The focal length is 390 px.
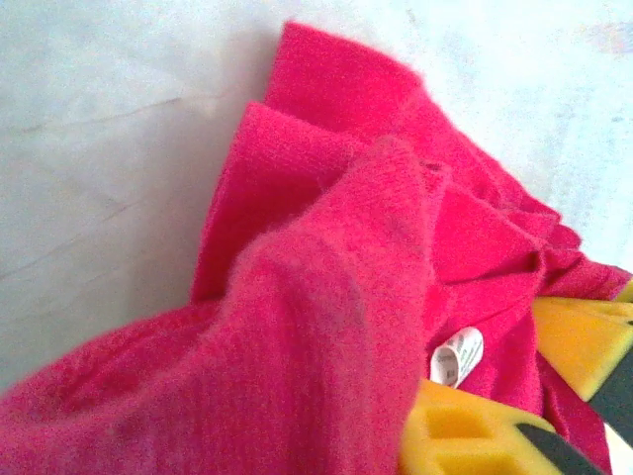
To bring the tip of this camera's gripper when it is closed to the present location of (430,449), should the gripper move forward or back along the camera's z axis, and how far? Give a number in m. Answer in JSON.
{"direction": "back", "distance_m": 0.035}

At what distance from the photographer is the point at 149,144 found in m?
0.061

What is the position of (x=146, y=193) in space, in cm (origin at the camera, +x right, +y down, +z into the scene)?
(-2.7, -0.7, 6.3)

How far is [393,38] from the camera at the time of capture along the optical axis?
91mm

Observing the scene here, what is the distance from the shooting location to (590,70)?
19.6 cm

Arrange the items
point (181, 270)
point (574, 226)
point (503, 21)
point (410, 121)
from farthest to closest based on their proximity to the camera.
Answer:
point (574, 226)
point (503, 21)
point (410, 121)
point (181, 270)

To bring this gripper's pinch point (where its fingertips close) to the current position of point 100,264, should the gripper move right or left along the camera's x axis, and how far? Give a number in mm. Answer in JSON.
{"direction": "left", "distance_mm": 34}

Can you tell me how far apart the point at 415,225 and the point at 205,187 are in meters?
0.037

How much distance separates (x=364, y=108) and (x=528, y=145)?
4.67 inches

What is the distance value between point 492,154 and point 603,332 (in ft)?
0.260

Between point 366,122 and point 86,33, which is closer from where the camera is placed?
point 86,33

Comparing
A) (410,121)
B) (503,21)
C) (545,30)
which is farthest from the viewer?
(545,30)

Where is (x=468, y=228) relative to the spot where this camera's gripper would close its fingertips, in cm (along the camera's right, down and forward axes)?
(4.4, -3.8, 1.6)

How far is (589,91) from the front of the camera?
204mm

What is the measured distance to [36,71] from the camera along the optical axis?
4.9 centimetres

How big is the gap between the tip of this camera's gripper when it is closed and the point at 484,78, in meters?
0.109

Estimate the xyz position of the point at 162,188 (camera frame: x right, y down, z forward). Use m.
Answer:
(-0.025, -0.008, 0.064)

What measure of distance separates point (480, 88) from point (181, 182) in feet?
0.343

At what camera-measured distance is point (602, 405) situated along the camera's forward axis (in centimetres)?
14.8

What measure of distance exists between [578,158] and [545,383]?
0.138 m

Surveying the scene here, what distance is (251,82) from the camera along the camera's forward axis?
0.070 meters

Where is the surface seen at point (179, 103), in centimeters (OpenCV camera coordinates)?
(-2.1, -2.2, 6.2)

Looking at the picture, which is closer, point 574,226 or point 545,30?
point 545,30

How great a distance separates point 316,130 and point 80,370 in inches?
2.11

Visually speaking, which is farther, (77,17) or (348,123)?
(348,123)

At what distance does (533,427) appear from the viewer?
0.063m

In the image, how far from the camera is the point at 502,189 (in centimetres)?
14.4
